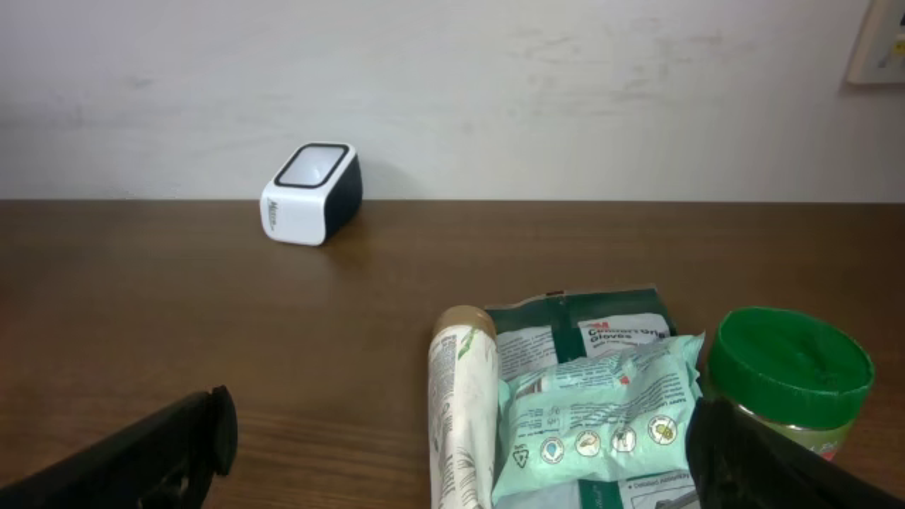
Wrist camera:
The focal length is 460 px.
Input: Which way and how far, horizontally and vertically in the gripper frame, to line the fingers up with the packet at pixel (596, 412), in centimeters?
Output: 8 cm right, 10 cm down
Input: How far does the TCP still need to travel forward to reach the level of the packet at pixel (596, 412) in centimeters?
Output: 11 cm
